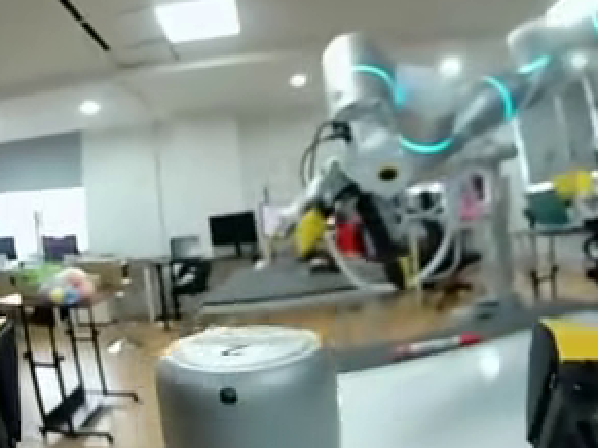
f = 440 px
Along the camera's viewing axis, the spot at pixel 399,120 is 0.6m out.
Relative to the camera, the spot at pixel 208,148 sits at a depth of 5.1m.
Measured from the camera, the farther of the spot at pixel 233,5 and the spot at pixel 243,315 is the spot at pixel 233,5.
The camera depth at the spot at pixel 545,46 is 0.6m.
Relative to the camera, the spot at pixel 370,358 sits at a depth of 0.7m.
The spot at pixel 488,151 is at a depth of 1.9m.
The distance of the spot at pixel 243,315 from the spot at pixel 545,46 is about 1.3m.
